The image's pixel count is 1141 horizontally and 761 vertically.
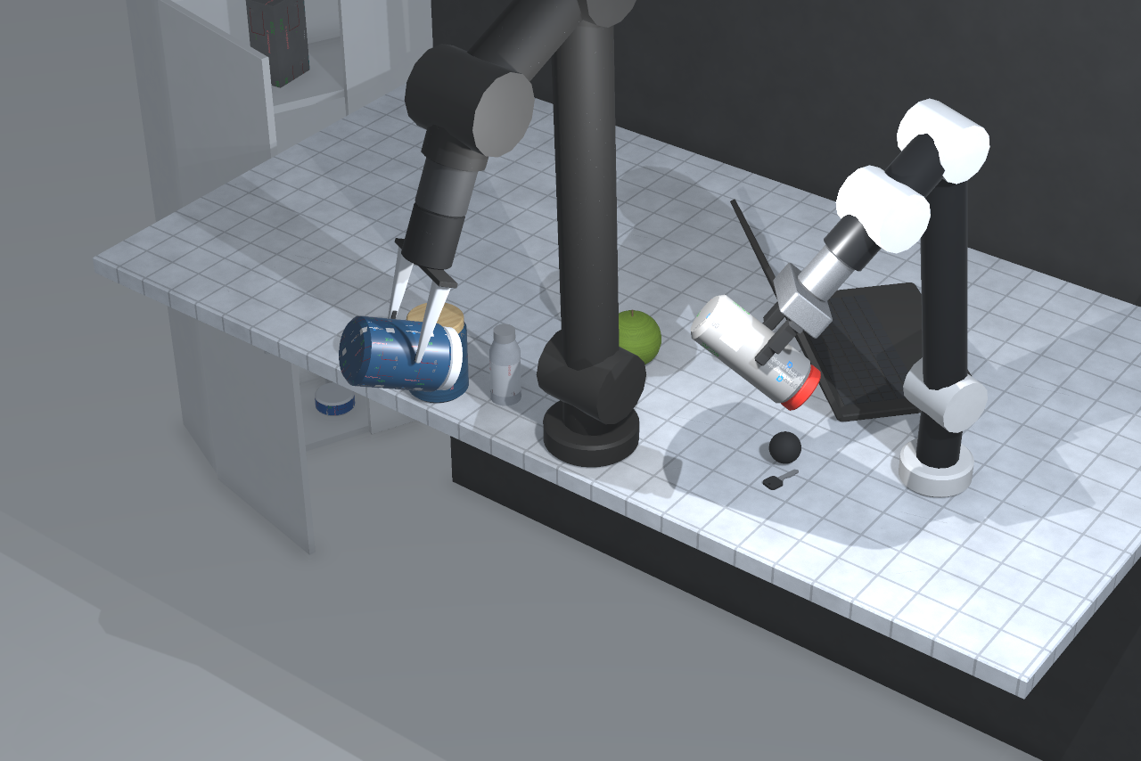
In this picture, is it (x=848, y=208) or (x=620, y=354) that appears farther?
(x=620, y=354)

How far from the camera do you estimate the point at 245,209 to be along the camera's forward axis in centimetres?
328.7

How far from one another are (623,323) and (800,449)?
0.33 meters

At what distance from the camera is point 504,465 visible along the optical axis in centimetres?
413.1

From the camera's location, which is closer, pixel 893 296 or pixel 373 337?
pixel 373 337

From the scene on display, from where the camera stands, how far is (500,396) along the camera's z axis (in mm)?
2837

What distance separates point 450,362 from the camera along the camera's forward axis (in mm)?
2397

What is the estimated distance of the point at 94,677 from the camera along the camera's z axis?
148.82 inches

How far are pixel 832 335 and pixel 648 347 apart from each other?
28.0 centimetres

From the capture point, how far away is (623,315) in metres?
2.90

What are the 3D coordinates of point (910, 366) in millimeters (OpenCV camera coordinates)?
(477, -19, 2899)

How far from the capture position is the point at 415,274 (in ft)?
10.25

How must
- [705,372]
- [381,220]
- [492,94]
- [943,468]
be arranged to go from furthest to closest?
[381,220], [705,372], [943,468], [492,94]

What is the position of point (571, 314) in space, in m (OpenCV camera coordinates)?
(0.002, -0.084, 2.625)

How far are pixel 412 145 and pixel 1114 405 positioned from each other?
1262 mm

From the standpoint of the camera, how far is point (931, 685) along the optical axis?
12.078 ft

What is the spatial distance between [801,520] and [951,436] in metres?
0.22
